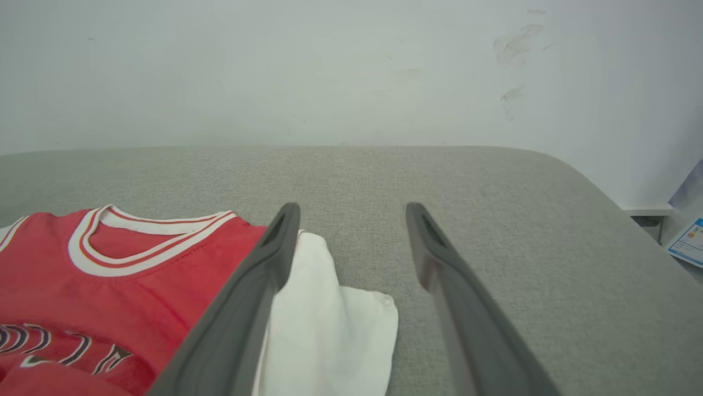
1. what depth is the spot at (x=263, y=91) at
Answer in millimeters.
About 563 mm
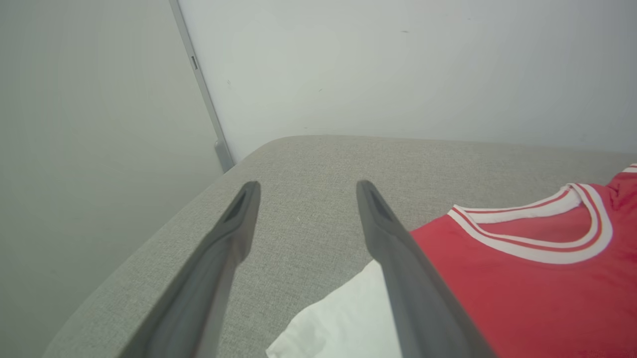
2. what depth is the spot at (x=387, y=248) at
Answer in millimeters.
About 74 mm
